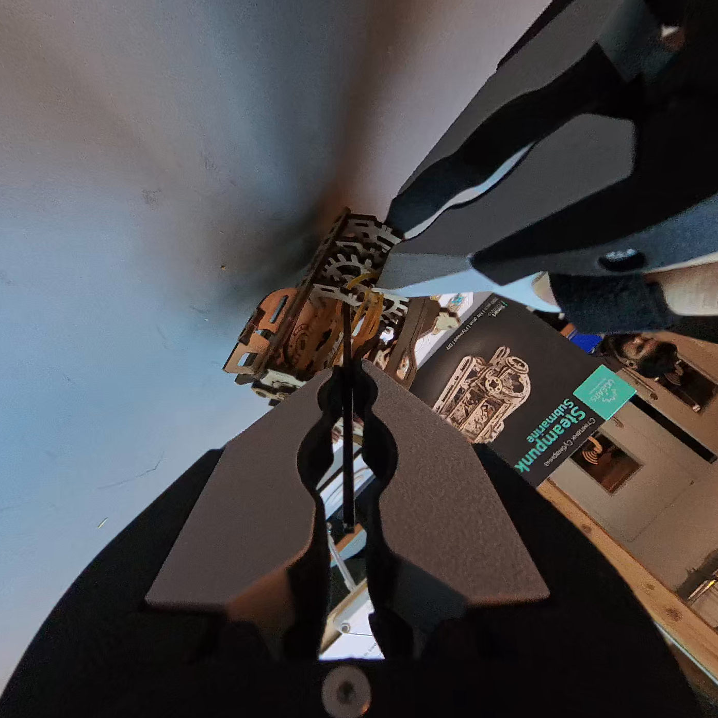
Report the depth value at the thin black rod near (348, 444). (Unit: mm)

I'd say 125 millimeters.

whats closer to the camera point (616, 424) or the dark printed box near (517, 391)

The dark printed box near (517, 391) is closest.

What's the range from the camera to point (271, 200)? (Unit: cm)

16.6 centimeters or so.

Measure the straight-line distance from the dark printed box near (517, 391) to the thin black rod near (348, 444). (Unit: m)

Around 0.345 meters.

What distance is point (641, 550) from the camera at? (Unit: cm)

About 391.4 centimeters from the camera.

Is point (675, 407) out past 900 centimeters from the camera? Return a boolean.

false

